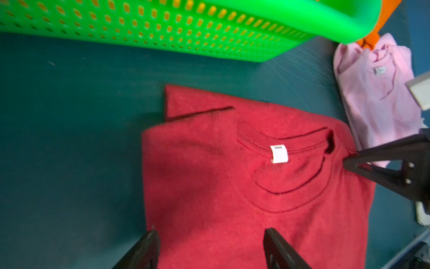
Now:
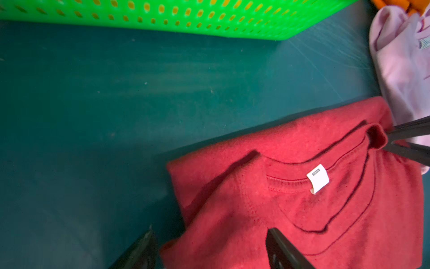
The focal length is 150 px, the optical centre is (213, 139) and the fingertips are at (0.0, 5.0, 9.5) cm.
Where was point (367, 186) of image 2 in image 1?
[321, 180]
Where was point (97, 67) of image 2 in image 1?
[119, 74]
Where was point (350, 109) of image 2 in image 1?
[315, 115]
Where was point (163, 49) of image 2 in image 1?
[169, 63]
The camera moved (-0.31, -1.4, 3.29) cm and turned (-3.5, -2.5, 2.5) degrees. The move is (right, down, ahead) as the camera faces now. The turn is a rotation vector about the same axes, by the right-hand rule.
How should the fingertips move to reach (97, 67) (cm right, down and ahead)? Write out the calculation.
Same point in image 1: (119, 74)
Lens distortion: small, but non-square pixels can throw off triangulation
Estimated depth ≈ 9.3 cm
Right of the camera ≈ -7.2 cm
Down from the camera ≈ -4.2 cm
Offset = (right, down, depth) − fingertips = (-7.2, -4.2, 9.3) − (0.0, 5.0, 9.5) = (-7.2, -9.2, -0.2) cm
Between the fingers? no
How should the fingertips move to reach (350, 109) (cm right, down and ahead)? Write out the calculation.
Same point in image 1: (315, 115)
Lens distortion: small
Without the rotation = (315, 115) rotated by (3.5, 2.5, -2.5) degrees = (325, 100)
Disparity in x = 325 − 350 = -25 px
Pixels from centre = 325 − 213 = 112 px
Depth = (focal length × move right − pixels from centre × move ahead) ÷ disparity = (150 × (-0.31) − 112 × 3.29) ÷ (-25) = (-46.5 − 368.48) ÷ (-25) = -414.98 ÷ (-25) = 16.6 cm
Right of the camera ≈ 15.2 cm
Down from the camera ≈ -3.1 cm
Offset = (right, down, depth) − fingertips = (15.2, -3.1, 16.6) − (0.0, 5.0, 9.5) = (15.2, -8.1, 7.1) cm
Between the fingers? no
